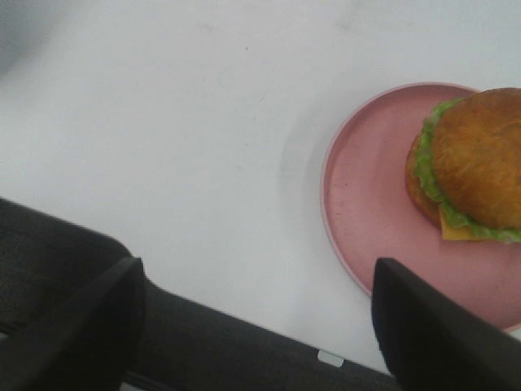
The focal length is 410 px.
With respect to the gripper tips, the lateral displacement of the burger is 13.4 cm to the right.
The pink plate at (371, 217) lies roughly 23.1 cm from the fingertips.
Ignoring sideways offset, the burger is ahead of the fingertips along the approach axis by 14.8 cm.
